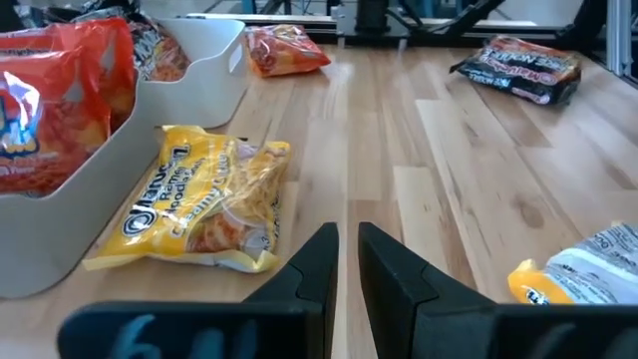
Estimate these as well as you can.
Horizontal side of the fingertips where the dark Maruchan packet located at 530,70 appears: right
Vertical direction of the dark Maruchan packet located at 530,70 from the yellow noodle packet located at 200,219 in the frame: up
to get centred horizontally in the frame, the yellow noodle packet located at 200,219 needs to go right.
